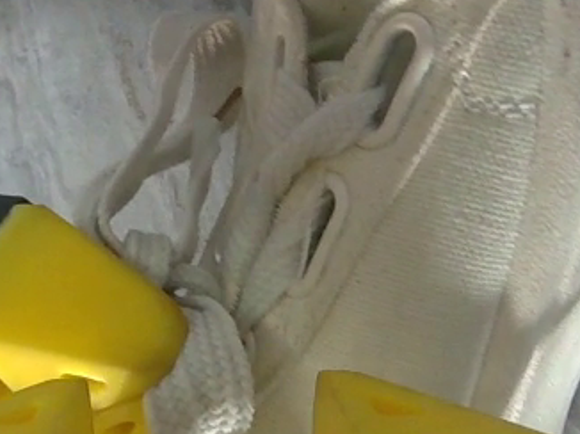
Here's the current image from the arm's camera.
So is the shoe located at 515,73 left of the fingers, or right of them?
Right.
How far must the end effector move forward until its tips are level with the shoe located at 515,73?
Around 31 millimetres.
